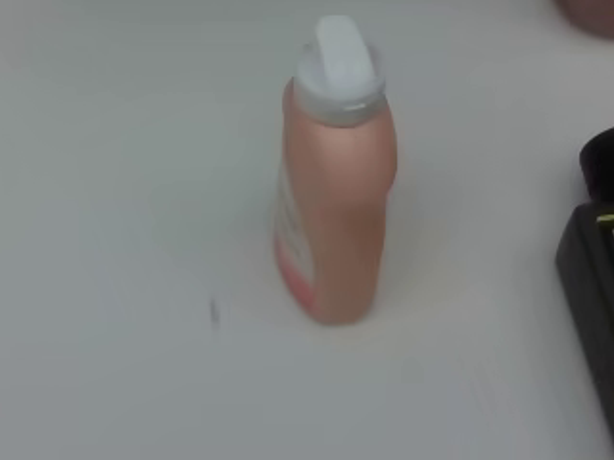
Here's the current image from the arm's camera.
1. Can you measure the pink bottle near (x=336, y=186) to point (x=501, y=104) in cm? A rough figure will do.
Approx. 15 cm
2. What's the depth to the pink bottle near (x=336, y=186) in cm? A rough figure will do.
Approx. 36 cm
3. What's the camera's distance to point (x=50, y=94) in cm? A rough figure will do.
Approx. 48 cm
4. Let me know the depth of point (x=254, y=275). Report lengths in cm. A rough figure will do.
Approx. 43 cm
